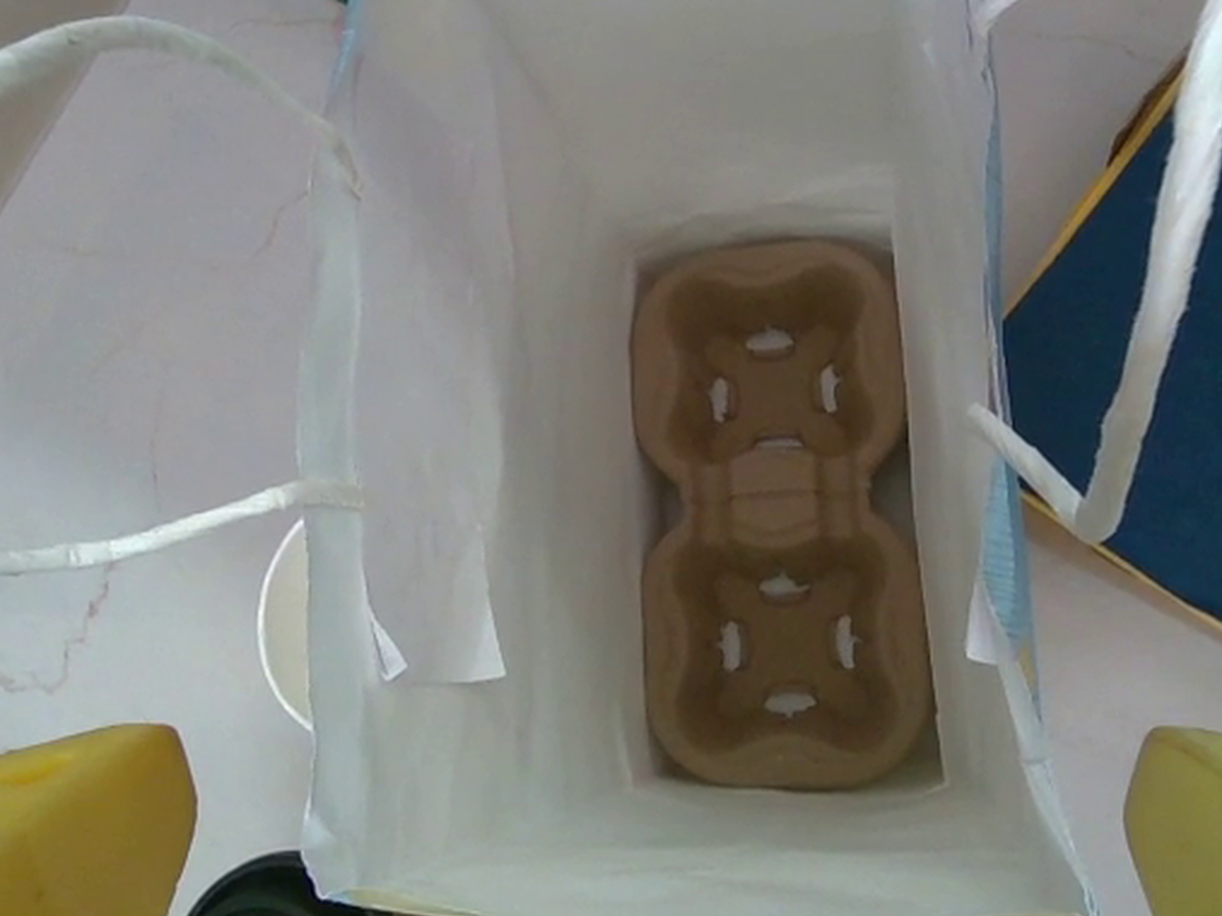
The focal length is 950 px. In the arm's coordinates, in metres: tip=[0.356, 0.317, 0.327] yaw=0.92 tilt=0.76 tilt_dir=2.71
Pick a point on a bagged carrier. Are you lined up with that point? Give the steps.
Bagged carrier: at (784, 509)
Spot straight below the gripper: (806, 723)
Offset right in the picture ~ -0.004 m
Offset up in the picture ~ 0.080 m
Picture right, in the arm's axes = (cos(yaw), sin(yaw)) = (cos(0.92), sin(0.92)) = (0.606, 0.796)
Picture up, in the arm's axes = (-sin(yaw), cos(yaw)) = (-0.796, 0.606)
Move = offset right * picture right + offset up * picture up = -0.004 * (0.606, 0.796) + 0.080 * (-0.796, 0.606) = (-0.066, 0.045) m
Target = tip + move = (0.356, 0.317) + (-0.066, 0.045) = (0.290, 0.362) m
Distance to move = sqrt((-0.066)**2 + 0.045**2) = 0.080 m
Lined up (within 0.02 m)? 0.080 >= 0.02, so no
